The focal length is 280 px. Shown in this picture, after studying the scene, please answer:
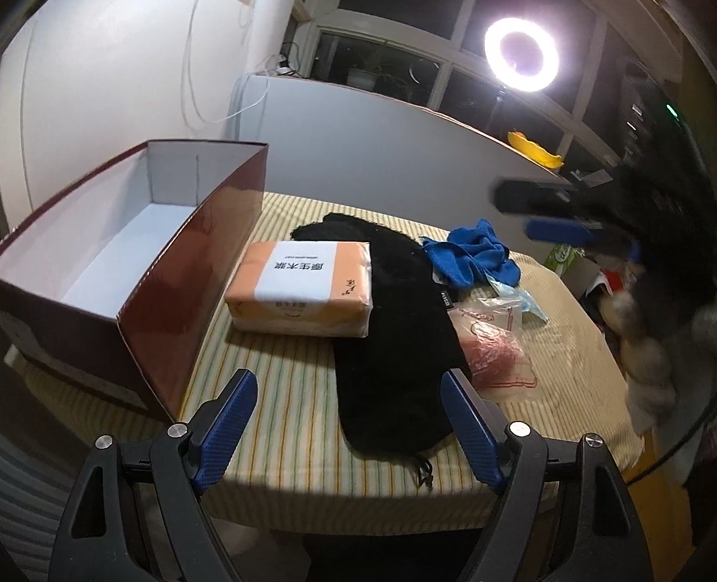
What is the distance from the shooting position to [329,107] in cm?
60.6

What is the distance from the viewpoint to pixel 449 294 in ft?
0.96

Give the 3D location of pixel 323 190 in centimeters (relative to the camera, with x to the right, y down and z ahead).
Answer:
(-9.5, -28.2, 75.2)

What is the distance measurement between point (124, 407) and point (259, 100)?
733 mm

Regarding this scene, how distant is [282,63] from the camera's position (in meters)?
0.73

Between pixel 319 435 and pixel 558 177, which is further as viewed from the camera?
pixel 558 177

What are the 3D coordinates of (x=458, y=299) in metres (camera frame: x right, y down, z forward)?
(0.119, 0.010, 0.322)

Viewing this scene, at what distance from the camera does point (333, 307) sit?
0.19 metres

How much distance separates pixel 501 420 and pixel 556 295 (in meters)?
0.47

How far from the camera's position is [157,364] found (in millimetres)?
115

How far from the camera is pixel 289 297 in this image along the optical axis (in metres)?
0.19

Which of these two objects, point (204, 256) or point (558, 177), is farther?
point (558, 177)

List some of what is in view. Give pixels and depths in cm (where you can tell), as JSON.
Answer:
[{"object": "blue cloth", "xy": [471, 260], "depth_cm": 32.4}, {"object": "orange tissue pack", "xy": [305, 287], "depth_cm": 19.3}, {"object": "ring light", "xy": [523, 53]}, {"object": "long black fabric bag", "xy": [392, 331], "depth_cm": 21.9}, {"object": "open dark-red box", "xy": [124, 266], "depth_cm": 22.5}, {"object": "striped table", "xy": [281, 396], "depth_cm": 18.0}]

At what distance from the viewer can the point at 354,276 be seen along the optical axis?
0.21m

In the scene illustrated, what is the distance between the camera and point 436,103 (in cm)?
116.5

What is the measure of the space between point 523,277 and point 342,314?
1.268 feet

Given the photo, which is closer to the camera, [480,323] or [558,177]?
[480,323]

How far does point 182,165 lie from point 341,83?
1.18 meters
